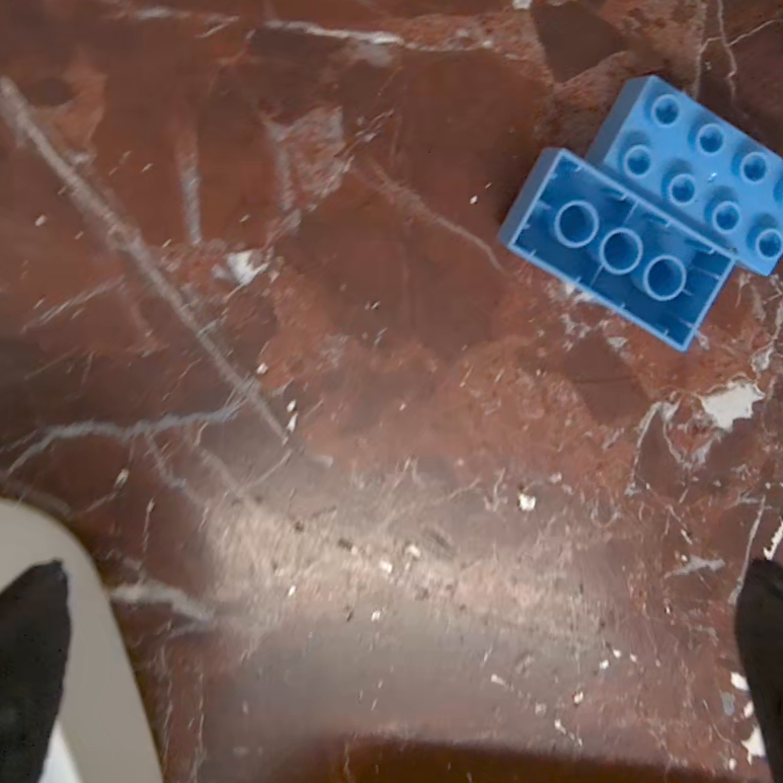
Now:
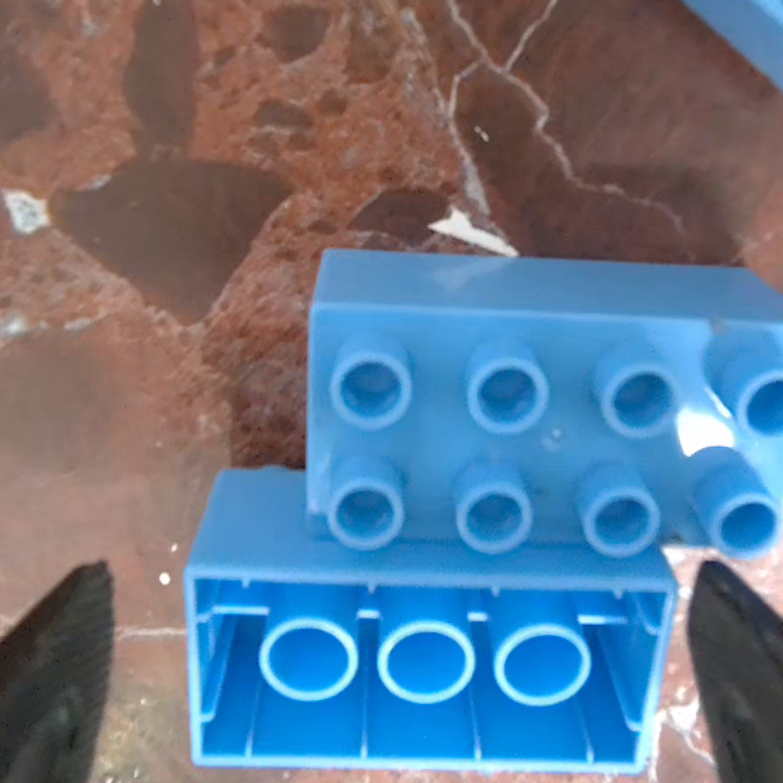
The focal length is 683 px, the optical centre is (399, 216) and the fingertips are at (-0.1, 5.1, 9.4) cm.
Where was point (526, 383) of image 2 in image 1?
[719, 139]
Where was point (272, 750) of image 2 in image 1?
[542, 258]
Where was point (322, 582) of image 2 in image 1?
[604, 185]
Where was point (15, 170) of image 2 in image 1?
out of view
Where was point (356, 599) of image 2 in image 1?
[610, 203]
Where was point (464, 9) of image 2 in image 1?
[723, 15]
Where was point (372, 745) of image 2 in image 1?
[583, 278]
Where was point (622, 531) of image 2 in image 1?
[726, 222]
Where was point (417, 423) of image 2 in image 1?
[674, 135]
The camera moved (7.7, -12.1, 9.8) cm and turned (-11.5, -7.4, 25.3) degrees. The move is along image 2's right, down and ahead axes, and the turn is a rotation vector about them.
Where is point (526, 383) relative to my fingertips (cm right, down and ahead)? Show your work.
Match in image 1: (719, 139)
Lens distortion: small
With the camera's turn undone = (719, 139) rotated by (11.5, 7.4, -25.3) degrees = (751, -184)
Shift in y = -184 - 383 = -567 px
Pixels from centre = -184 - 216 = -400 px
Depth = (focal length × move down - pixels from centre × move ahead) / shift = (683 × (-12.1) - (-400) × 9.8) / (-567) = (-8264.3 - (-3920)) / (-567) = -4344.3 / (-567) = 7.7 cm
Right of the camera ≈ 1.4 cm
Down from the camera ≈ 1.7 cm
From the fingertips = (right, down, depth) - fingertips = (1.4, 1.7, 7.7) - (-0.1, 5.1, 9.4) = (1.5, -3.4, -1.7) cm
Would the fingertips close on that exact spot? no
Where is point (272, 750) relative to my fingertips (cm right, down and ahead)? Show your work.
Match in image 1: (542, 258)
Lens distortion: small
With the camera's turn undone = (542, 258) rotated by (11.5, 7.4, -25.3) degrees = (612, 34)
Shift in y = 34 - 750 = -716 px
Pixels from centre = 34 - 216 = -182 px
Depth = (focal length × move down - pixels from centre × move ahead) / shift = (683 × (-12.1) - (-182) × 9.8) / (-716) = (-8264.3 - (-1783.6)) / (-716) = -6480.7 / (-716) = 9.1 cm
Right of the camera ≈ -1.7 cm
Down from the camera ≈ 6.6 cm
From the fingertips = (right, down, depth) - fingertips = (-1.7, 6.6, 9.1) - (-0.1, 5.1, 9.4) = (-1.6, 1.5, -0.3) cm
Would the fingertips close on that exact spot? maybe
